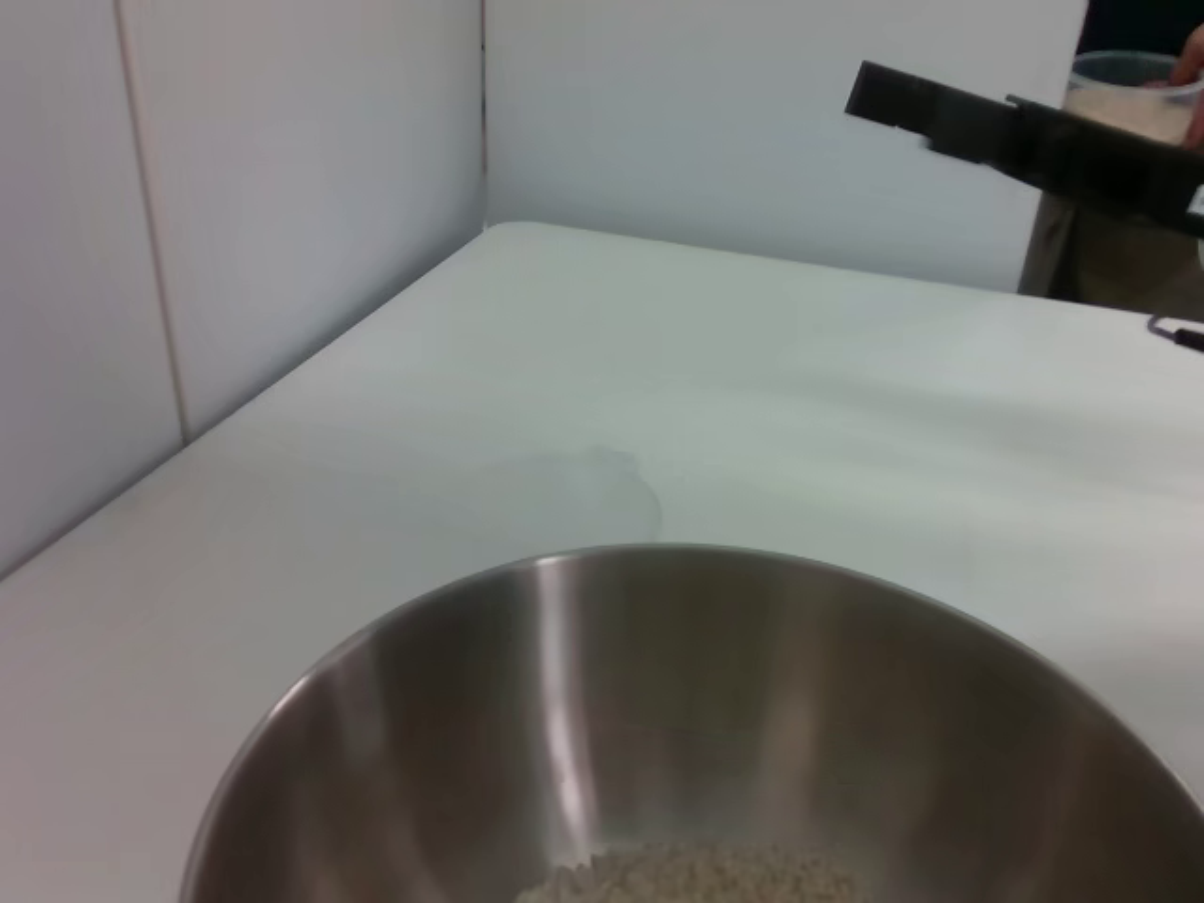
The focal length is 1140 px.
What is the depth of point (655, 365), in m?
0.650
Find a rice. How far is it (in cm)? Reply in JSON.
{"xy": [666, 873], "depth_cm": 34.2}
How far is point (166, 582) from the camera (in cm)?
46.3
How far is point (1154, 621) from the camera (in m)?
0.463
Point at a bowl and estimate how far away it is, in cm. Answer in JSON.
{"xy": [557, 710], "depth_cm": 33.7}
